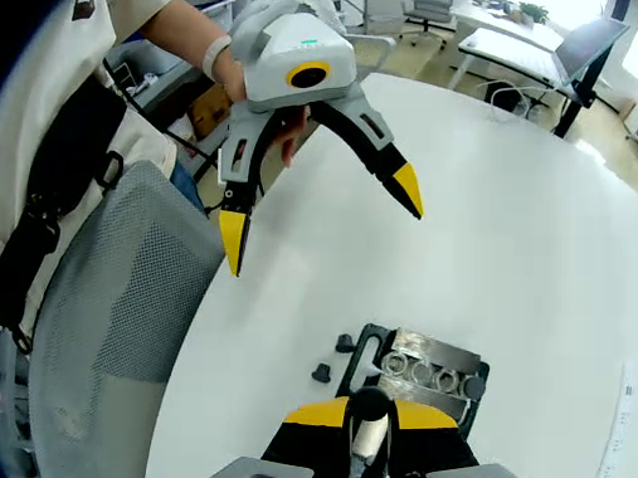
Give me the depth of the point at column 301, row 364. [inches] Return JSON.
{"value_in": 9.4}

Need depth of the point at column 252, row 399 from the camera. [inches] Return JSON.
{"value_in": 9.0}

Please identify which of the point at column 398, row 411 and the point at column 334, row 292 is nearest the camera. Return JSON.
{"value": "point at column 398, row 411"}

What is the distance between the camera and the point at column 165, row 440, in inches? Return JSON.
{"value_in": 8.2}

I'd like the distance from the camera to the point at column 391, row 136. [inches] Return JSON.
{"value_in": 8.2}

